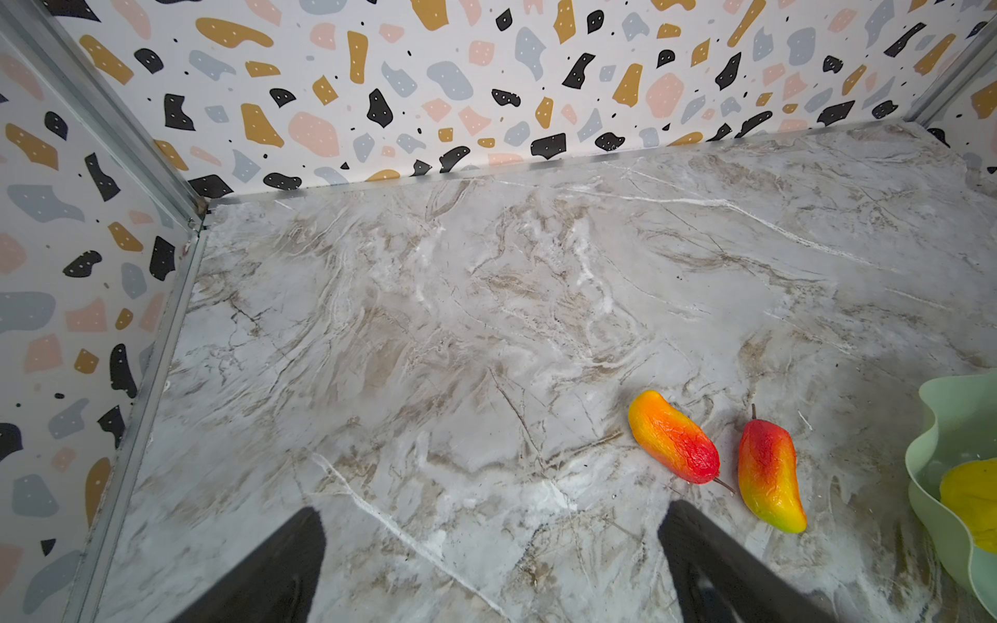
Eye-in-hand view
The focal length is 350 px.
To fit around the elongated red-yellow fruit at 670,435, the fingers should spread 1.7 in.
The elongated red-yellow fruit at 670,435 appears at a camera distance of 11.4 in.
